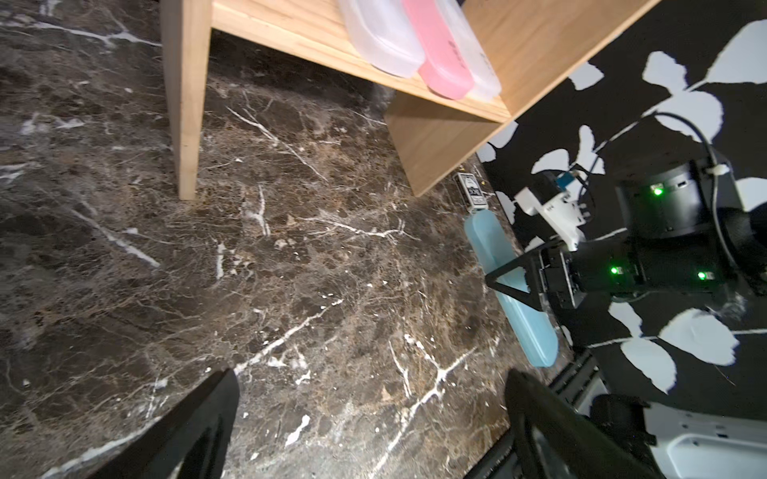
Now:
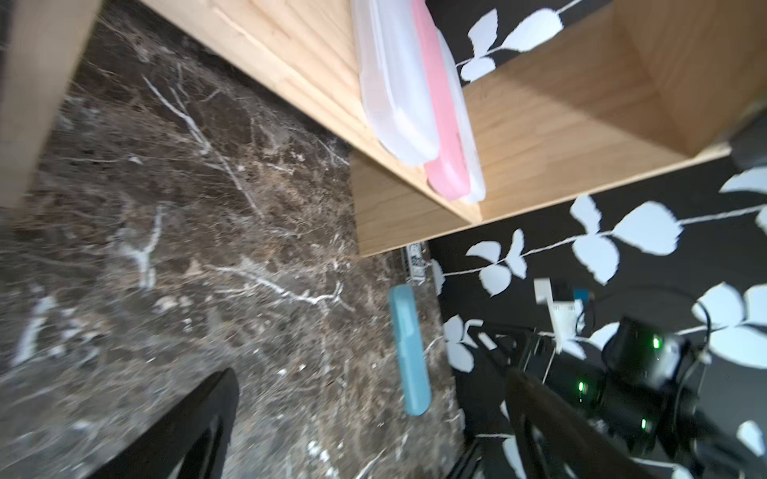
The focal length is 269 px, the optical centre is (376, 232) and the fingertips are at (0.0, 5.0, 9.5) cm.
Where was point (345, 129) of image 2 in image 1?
[343, 63]
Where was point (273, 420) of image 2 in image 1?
[372, 317]
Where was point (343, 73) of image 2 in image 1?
[332, 27]
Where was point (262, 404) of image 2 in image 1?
[360, 306]
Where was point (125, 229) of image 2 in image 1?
[245, 202]
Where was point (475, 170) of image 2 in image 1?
[482, 67]
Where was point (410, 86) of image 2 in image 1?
[383, 14]
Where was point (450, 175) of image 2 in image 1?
[446, 75]
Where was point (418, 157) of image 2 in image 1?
[409, 67]
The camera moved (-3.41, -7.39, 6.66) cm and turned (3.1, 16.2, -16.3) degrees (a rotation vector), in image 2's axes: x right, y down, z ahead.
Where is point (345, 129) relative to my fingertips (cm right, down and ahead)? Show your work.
Match in image 1: (343, 63)
Lens distortion: small, but non-square pixels can throw off triangulation
Depth by eye ~ 14.8 cm
Right of the camera ~ -1.7 cm
Down from the camera ~ -5.3 cm
From the fingertips = (right, down, depth) - fingertips = (-1.7, -5.3, 14.8) - (0.0, 5.0, 9.5) = (-1.7, -10.3, 5.3) cm
Would closing now pinch that exact spot? no
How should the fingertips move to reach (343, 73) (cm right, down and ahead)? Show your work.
Match in image 1: (332, 27)
Lens distortion: small, but non-square pixels can throw off triangulation
Depth by eye ~ 14.7 cm
Right of the camera ~ -1.8 cm
Down from the camera ~ -8.2 cm
From the fingertips = (right, down, depth) - fingertips = (-1.8, -8.2, 14.7) - (0.0, 5.0, 9.5) = (-1.8, -13.2, 5.2) cm
Would closing now pinch that exact spot? no
